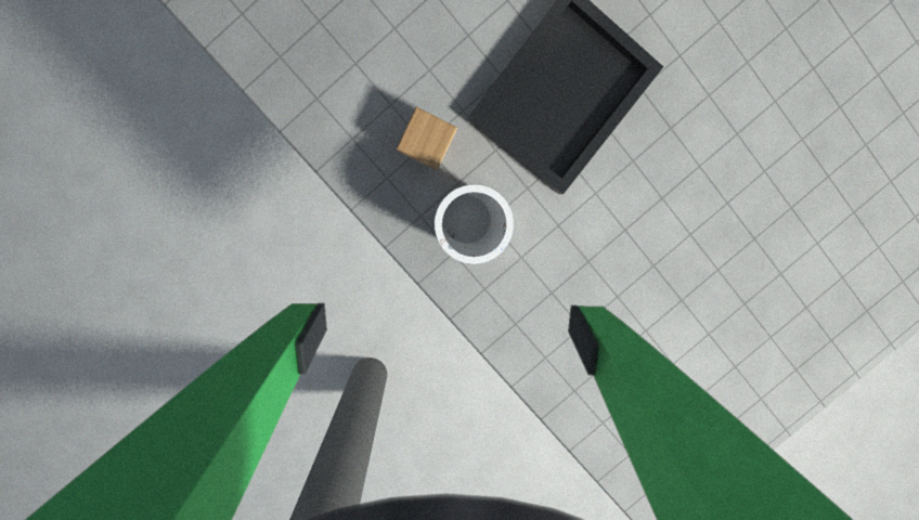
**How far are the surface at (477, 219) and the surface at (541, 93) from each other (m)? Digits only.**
0.094

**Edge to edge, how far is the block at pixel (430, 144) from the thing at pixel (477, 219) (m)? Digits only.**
0.016

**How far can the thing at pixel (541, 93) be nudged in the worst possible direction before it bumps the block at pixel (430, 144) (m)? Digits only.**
0.012

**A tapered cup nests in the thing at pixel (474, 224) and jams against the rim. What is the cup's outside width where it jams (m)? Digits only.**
0.038

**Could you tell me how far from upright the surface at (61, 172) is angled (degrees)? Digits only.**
90

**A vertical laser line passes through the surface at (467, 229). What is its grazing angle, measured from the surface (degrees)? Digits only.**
90

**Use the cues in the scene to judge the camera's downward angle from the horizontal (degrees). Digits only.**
81

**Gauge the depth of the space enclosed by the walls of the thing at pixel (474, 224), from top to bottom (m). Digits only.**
0.054

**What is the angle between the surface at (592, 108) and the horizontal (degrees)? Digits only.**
0

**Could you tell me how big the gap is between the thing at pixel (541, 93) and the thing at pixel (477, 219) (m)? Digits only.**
0.032

